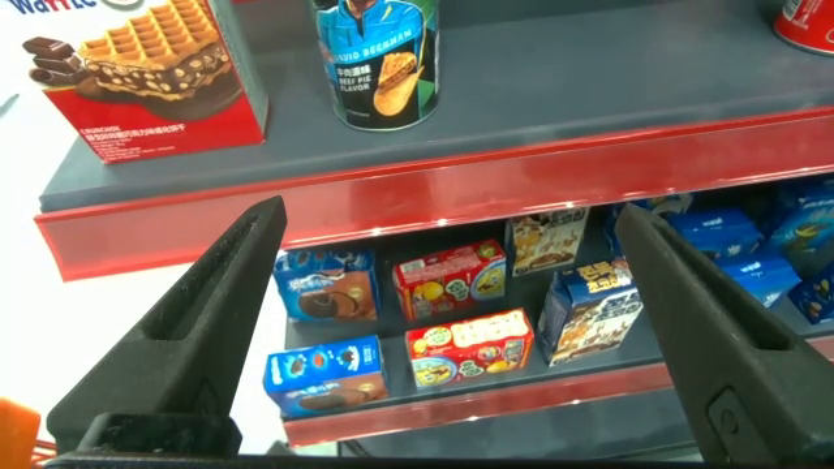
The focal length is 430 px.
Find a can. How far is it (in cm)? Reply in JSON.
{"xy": [378, 33], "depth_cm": 20.6}
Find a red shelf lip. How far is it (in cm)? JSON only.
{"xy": [111, 239], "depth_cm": 23.4}
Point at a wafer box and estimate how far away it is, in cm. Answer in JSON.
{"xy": [140, 65], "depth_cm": 20.5}
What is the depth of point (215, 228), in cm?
23.9
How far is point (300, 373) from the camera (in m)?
0.497
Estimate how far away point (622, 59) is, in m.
0.281
